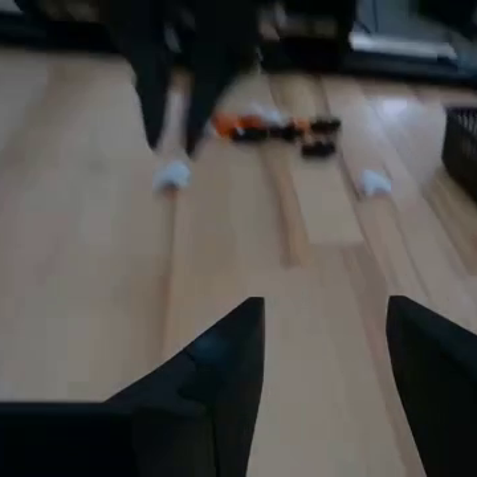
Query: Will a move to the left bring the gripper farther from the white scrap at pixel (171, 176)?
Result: nope
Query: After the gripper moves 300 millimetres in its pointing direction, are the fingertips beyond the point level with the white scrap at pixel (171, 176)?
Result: yep
